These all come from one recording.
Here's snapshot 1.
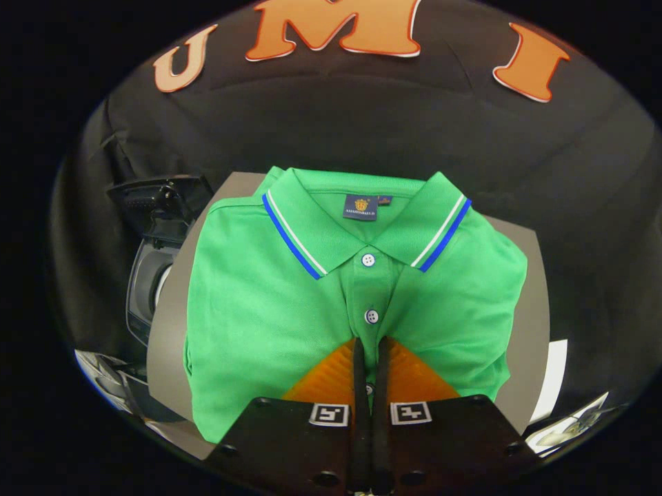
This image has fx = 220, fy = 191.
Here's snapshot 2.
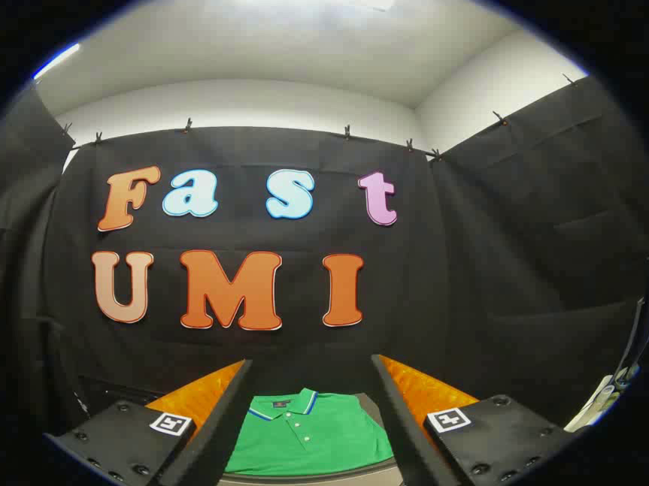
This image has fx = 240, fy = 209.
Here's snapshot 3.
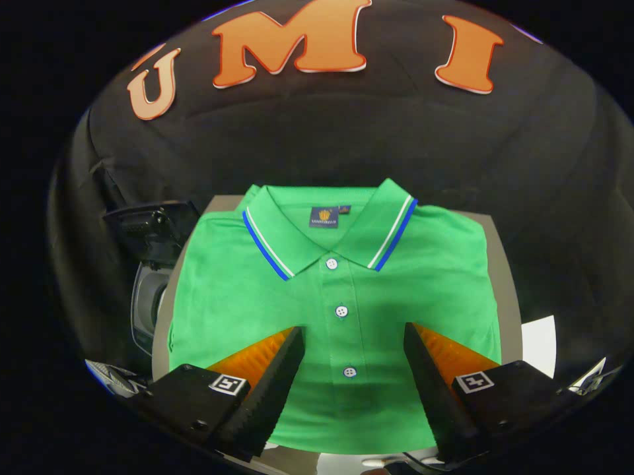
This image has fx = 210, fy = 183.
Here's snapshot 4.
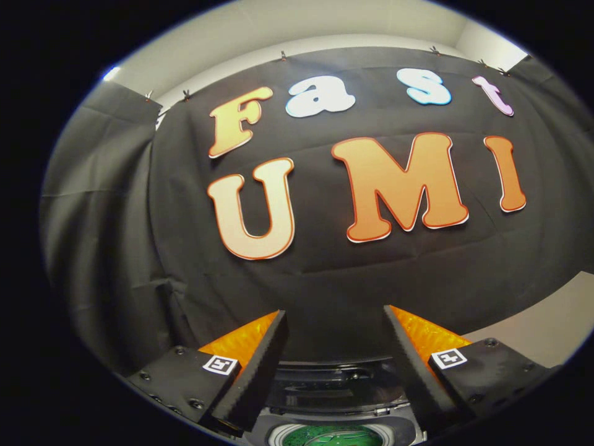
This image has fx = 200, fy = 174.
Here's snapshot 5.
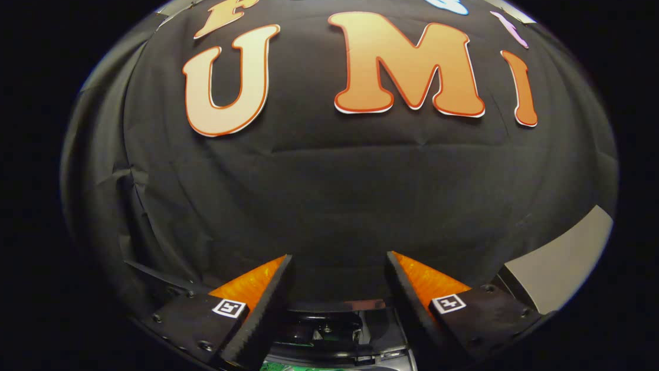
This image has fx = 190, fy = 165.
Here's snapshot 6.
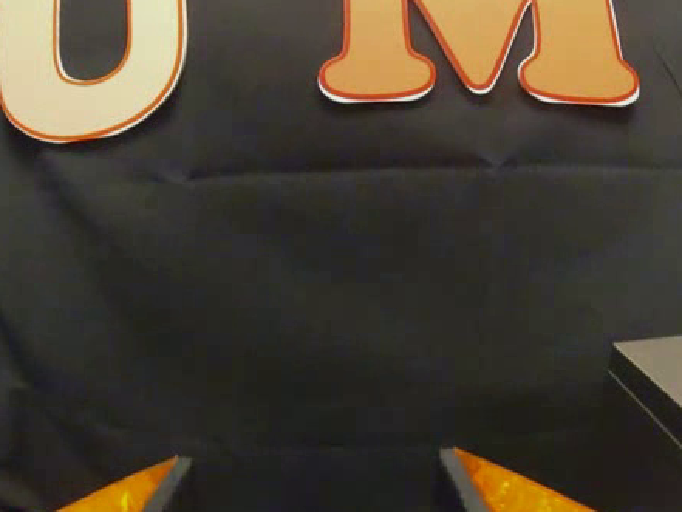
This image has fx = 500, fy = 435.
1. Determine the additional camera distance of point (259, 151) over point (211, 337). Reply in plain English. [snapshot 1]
Compared with point (211, 337), point (259, 151) is farther from the lens by 49.4 cm.
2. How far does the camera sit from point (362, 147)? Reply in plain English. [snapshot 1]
The z-distance from the camera to point (362, 147) is 56.7 cm.
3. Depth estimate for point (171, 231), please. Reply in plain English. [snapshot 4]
The z-distance from the camera to point (171, 231) is 66.7 cm.
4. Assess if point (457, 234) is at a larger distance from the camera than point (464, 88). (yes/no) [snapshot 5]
Yes.
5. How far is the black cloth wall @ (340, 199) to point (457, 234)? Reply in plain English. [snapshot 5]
The vector from the black cloth wall @ (340, 199) to point (457, 234) has a length of 34.9 cm.
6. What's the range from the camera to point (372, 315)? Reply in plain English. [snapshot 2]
The photo places point (372, 315) at a depth of 99.4 cm.
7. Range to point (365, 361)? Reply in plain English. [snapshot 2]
From the lens, point (365, 361) is about 92.2 cm away.
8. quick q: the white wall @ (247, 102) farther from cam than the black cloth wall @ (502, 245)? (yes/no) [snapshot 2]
Yes.
